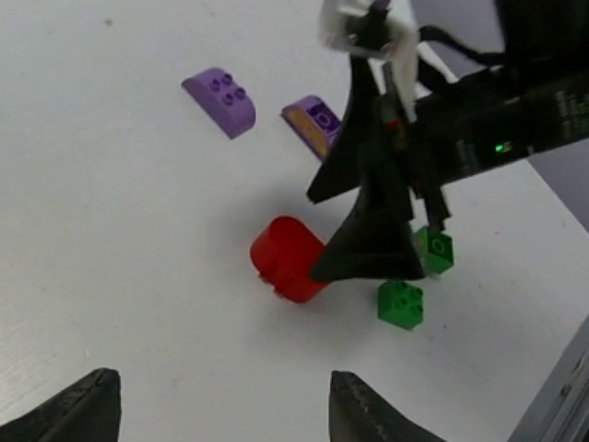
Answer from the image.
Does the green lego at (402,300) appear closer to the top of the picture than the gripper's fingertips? yes
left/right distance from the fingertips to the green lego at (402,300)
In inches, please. 5.2 inches to the right
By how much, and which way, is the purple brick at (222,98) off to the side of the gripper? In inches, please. 0.6 inches to the left
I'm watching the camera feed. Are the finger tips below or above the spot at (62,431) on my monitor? above
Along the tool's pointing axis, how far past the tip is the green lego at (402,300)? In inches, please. 9.4 inches
